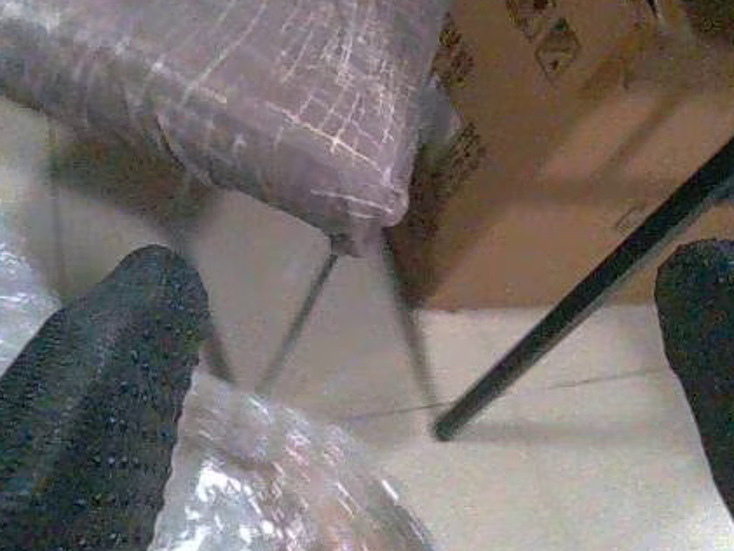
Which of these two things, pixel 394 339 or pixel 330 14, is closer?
pixel 330 14

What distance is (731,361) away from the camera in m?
0.09

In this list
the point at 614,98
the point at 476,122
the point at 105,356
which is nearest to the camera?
the point at 105,356

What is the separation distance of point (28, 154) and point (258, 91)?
52.6cm

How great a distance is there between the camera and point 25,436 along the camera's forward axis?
0.213 ft

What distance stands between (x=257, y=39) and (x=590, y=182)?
0.44 m

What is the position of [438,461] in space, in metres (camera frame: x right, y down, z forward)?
(0.088, 0.228, 0.895)

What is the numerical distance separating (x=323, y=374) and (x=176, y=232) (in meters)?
0.26

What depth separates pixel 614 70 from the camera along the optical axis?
67.0 centimetres

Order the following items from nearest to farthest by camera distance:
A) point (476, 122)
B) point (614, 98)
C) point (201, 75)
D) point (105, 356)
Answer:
1. point (105, 356)
2. point (201, 75)
3. point (614, 98)
4. point (476, 122)

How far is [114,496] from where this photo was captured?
7.3 cm

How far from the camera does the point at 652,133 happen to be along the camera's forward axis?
0.75m

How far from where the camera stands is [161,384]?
0.282 feet

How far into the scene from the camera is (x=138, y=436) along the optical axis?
0.261ft

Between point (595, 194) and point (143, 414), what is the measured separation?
32.18 inches

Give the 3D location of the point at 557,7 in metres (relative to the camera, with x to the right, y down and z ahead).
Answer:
(0.202, -0.284, 0.736)

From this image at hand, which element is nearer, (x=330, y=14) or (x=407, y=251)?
(x=330, y=14)

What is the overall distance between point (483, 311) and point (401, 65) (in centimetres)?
53.8

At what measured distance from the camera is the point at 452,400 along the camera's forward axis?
950 mm

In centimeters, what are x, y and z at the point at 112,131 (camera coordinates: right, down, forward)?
(-17.9, -10.1, 49.7)

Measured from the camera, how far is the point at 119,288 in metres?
0.09

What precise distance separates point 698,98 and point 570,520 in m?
0.54

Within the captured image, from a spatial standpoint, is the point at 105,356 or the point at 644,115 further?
the point at 644,115
